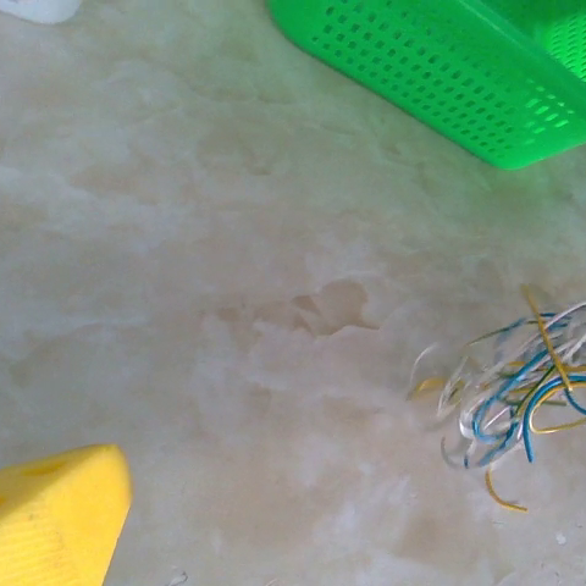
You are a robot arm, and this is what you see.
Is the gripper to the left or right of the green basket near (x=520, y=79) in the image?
left
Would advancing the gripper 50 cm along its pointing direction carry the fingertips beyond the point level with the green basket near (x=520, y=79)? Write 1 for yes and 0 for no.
1
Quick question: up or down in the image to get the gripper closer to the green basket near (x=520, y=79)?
up
